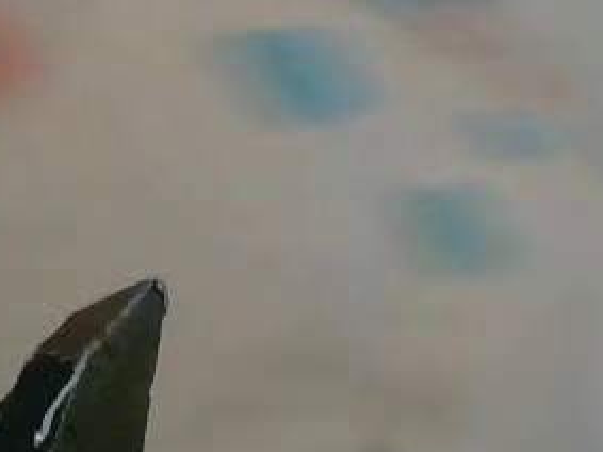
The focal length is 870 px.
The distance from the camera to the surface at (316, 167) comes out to 17.9 cm.
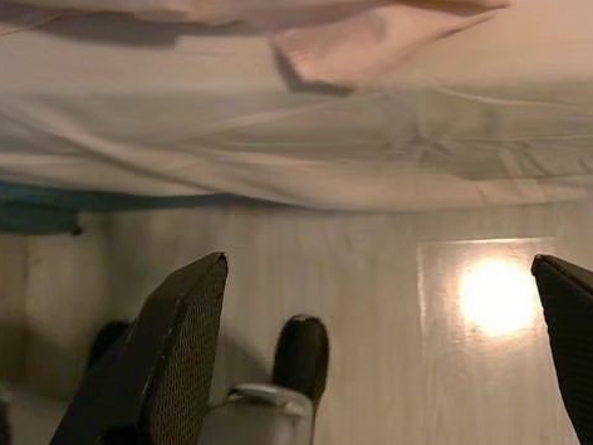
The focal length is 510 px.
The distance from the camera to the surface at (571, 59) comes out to 25.3 cm.
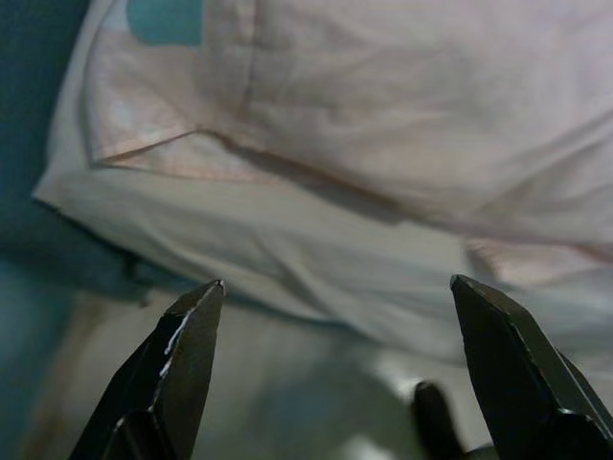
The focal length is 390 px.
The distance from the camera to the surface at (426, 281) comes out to 28.5 cm.
